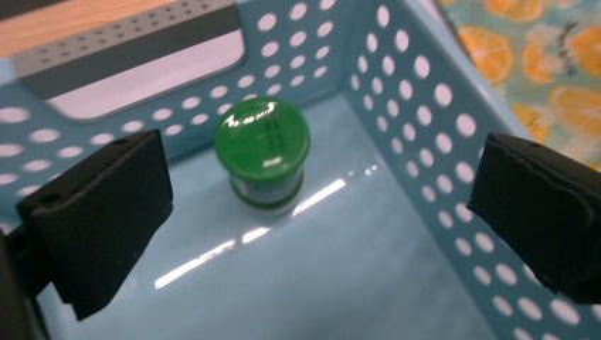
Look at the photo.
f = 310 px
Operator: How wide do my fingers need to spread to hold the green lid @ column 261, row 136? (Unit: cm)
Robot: Looks like 3.9 cm.
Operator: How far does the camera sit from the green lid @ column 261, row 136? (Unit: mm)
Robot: The depth is 126 mm.
